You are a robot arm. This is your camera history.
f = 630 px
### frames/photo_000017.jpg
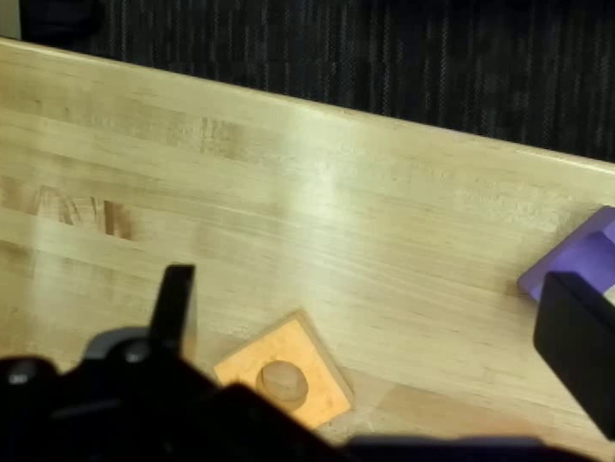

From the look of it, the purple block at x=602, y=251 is 0.410 meters from the camera.
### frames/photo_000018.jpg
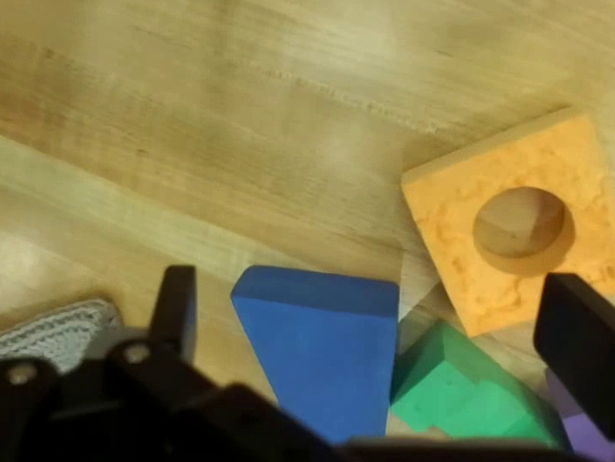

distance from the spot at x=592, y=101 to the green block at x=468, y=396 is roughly 0.131 meters
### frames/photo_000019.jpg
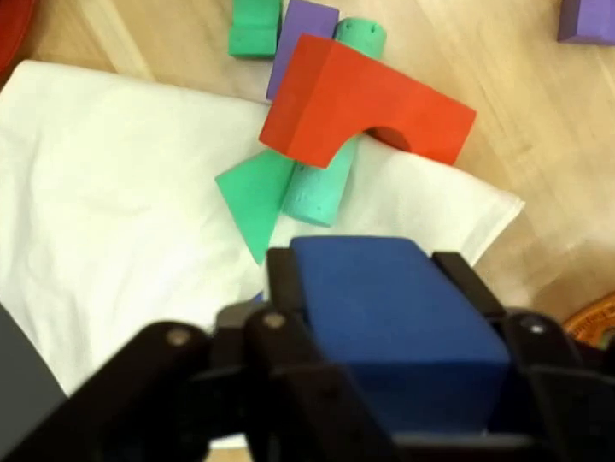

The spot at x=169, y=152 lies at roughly 0.485 meters from the camera.
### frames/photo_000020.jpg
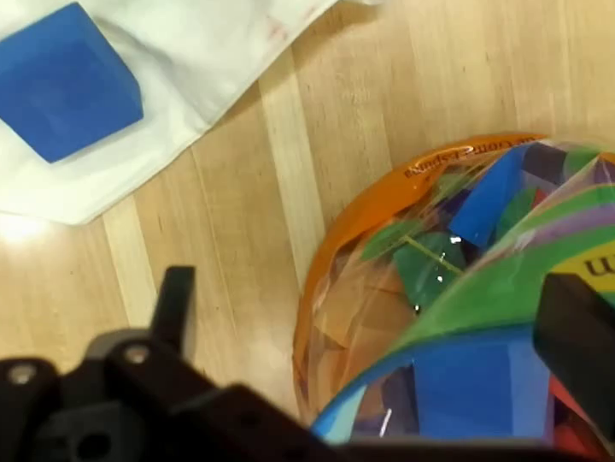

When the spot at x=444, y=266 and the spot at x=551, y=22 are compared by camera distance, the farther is the spot at x=551, y=22.
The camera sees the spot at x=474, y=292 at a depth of 0.208 meters.
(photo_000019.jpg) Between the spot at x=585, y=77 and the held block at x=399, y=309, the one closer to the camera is the held block at x=399, y=309.
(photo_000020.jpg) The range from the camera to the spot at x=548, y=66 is 0.426 meters.
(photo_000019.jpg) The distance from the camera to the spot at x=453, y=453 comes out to 0.095 meters.
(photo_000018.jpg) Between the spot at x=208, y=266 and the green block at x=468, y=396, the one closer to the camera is the green block at x=468, y=396.
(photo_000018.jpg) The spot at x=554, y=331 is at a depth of 0.158 meters.
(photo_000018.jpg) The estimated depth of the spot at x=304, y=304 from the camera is 0.275 meters.
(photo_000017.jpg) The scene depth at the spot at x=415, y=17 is 1.313 meters.
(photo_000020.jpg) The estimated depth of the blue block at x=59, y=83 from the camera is 0.370 meters.
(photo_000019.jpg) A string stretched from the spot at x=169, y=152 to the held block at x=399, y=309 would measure 0.379 meters.
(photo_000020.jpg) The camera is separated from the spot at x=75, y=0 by 0.400 meters.
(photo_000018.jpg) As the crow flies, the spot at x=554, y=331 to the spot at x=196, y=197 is 0.192 meters.
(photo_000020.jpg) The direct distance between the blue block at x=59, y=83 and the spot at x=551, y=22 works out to 0.316 meters.
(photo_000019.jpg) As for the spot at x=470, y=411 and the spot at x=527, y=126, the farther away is the spot at x=527, y=126.
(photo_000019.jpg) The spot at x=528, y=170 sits 0.503 meters from the camera.
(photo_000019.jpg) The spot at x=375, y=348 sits 0.122 meters from the camera.
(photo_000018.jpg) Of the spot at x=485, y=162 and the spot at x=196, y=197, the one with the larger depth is the spot at x=196, y=197.
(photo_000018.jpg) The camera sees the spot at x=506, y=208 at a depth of 0.279 meters.
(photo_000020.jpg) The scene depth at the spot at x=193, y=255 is 0.458 meters.
